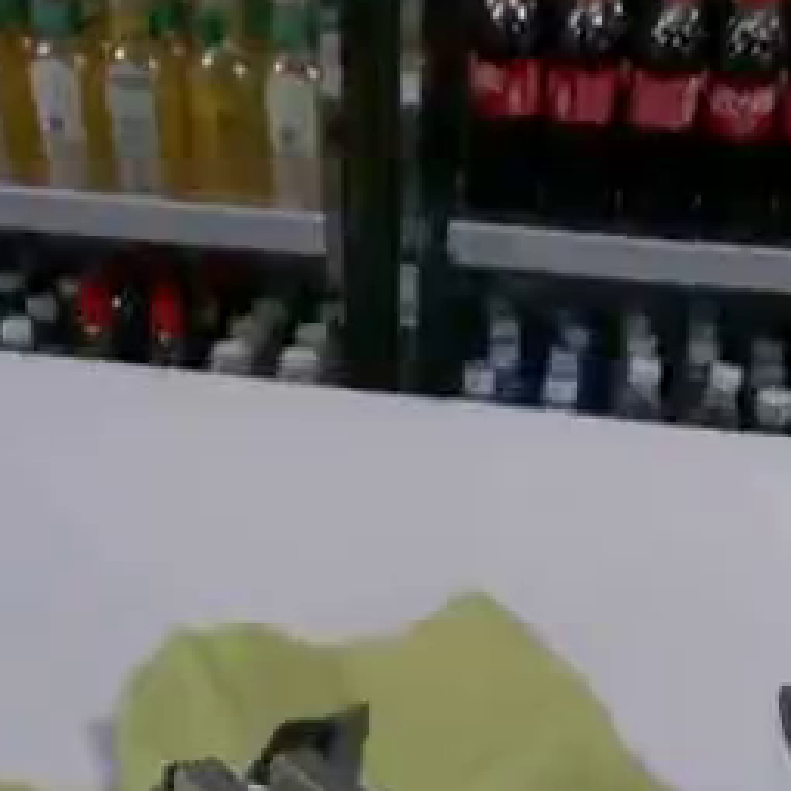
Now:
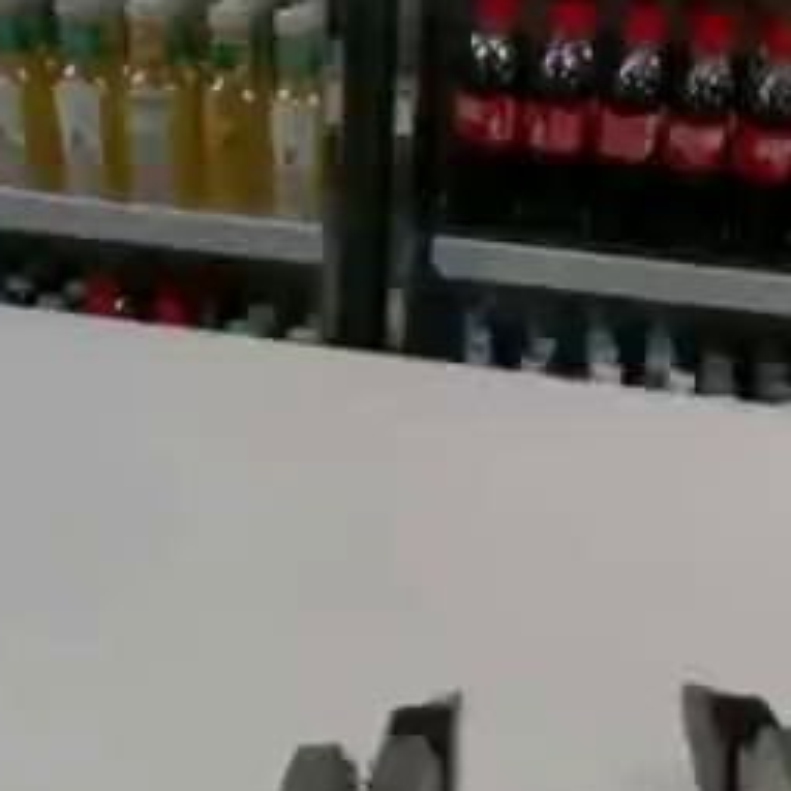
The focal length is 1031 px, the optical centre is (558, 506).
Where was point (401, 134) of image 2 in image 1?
[409, 111]
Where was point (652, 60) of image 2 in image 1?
[691, 14]
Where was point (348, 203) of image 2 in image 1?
[353, 189]
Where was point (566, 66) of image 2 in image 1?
[594, 25]
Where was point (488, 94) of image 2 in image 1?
[507, 60]
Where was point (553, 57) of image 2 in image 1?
[580, 15]
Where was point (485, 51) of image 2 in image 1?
[502, 10]
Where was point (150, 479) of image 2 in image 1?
[62, 581]
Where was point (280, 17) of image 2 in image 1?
out of view
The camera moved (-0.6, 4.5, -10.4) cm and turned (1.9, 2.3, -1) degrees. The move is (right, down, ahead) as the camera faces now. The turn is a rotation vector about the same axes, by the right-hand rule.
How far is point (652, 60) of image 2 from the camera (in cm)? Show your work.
Same point in image 1: (691, 14)
Lens distortion: small
With the camera's turn undone = (691, 14) rotated by (-1.9, -2.3, 1) degrees = (656, 59)
Shift in x = 656 − 652 = 4 px, too small to triangulate
Depth ≈ 102.0 cm
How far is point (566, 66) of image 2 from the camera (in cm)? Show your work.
Same point in image 1: (594, 25)
Lens distortion: small
With the camera's turn undone = (594, 25) rotated by (-1.9, -2.3, 1) degrees = (560, 67)
Shift in x = 560 − 566 = -6 px, too small to triangulate
Depth ≈ 102.0 cm
